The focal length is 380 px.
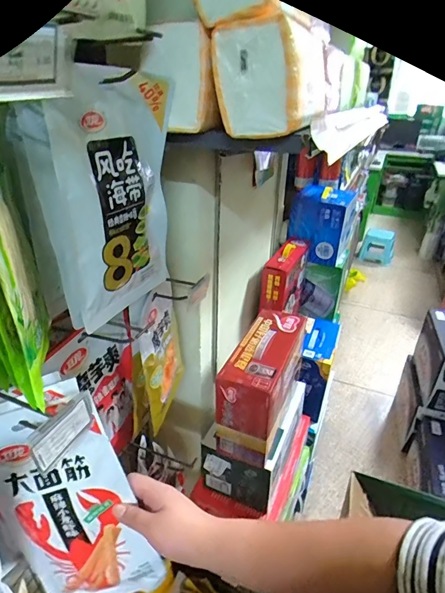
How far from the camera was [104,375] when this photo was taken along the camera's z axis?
0.540m

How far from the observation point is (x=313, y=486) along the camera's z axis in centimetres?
157.1

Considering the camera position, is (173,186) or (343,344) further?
(343,344)

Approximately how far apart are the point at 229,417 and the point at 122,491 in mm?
348

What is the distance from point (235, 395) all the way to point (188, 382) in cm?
20.8

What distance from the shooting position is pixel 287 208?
1238 mm

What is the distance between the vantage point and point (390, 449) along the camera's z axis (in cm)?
178.2

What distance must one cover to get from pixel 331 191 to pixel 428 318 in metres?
0.940

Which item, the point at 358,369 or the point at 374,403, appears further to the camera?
the point at 358,369

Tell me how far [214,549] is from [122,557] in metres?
0.117

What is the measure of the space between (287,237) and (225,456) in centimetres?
70.0

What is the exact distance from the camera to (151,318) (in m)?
0.586

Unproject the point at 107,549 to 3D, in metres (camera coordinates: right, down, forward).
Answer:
(-0.126, 0.276, 0.411)

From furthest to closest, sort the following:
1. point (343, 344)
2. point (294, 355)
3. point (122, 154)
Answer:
point (343, 344), point (294, 355), point (122, 154)

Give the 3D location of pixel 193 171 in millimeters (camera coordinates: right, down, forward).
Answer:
(-49, -208, 630)

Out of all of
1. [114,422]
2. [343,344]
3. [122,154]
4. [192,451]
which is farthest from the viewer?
[343,344]

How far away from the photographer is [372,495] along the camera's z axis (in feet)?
2.237

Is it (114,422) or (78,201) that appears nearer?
(78,201)

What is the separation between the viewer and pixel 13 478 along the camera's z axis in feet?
1.249

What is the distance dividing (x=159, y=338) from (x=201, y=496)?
0.466 meters

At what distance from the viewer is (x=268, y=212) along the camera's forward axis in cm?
104.2

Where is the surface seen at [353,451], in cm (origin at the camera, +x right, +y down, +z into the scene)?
(60.2, 71.5, 173.8)

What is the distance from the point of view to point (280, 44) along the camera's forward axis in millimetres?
354
